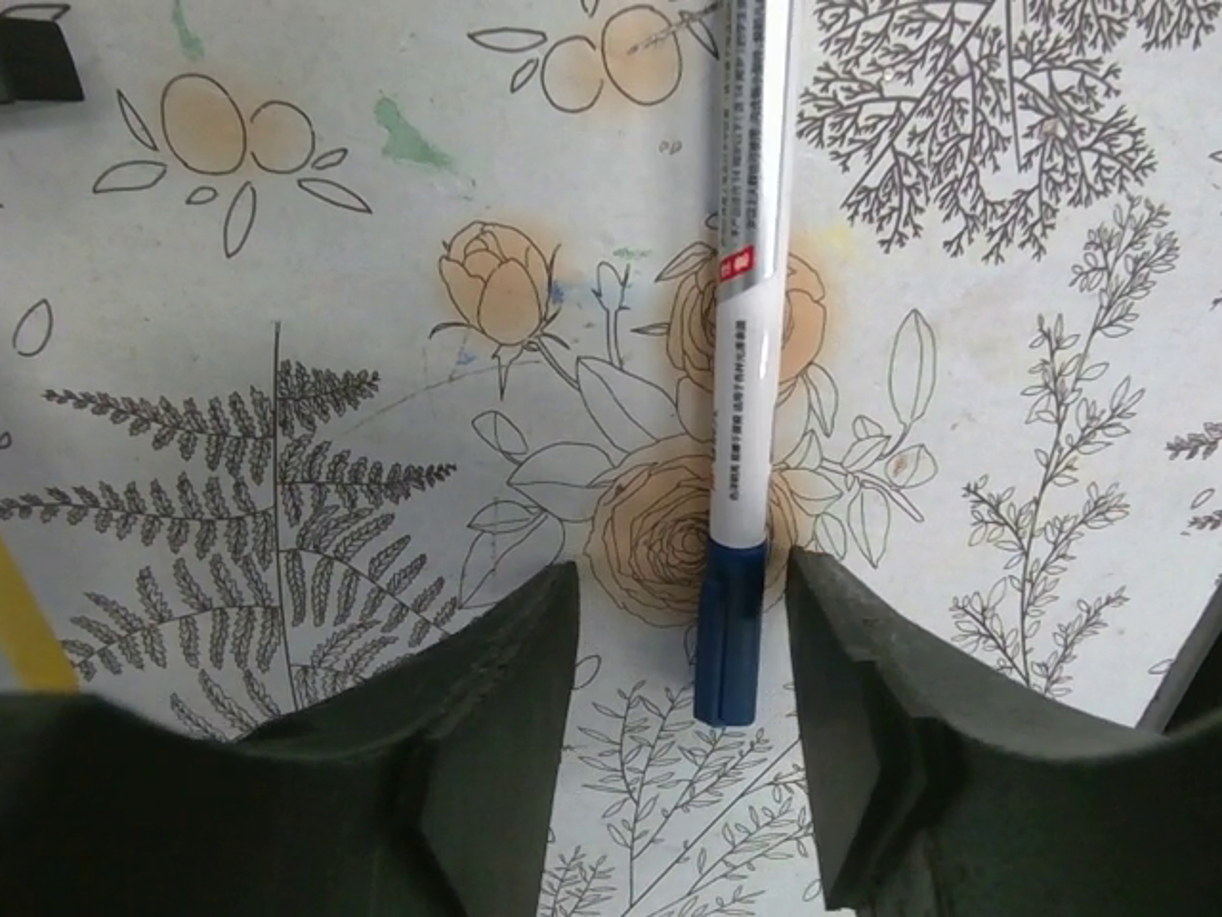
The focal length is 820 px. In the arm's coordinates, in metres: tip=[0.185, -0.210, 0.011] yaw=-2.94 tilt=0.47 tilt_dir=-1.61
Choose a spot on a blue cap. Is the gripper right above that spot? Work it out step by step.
Blue cap: pixel (734, 581)
Where the gripper would land: (681, 561)
Error right in the image ≈ 0.010 m
Error up in the image ≈ -0.002 m
Image right, in the arm's axes = (cos(yaw), sin(yaw)) = (cos(-2.94), sin(-2.94)) = (-0.980, -0.200)
Image up, in the arm's axes = (-sin(yaw), cos(yaw)) = (0.200, -0.980)
Move = error right × image right + error up × image up = 0.010 × (-0.980, -0.200) + (-0.002) × (0.200, -0.980) = (-0.010, 0.000) m
Target = tip + move = (0.185, -0.210) + (-0.010, 0.000) = (0.175, -0.210) m
Distance to move = √((-0.010)² + 0.000²) = 0.010 m
Lined up (within 0.02 m)? 0.010 < 0.02, so yes
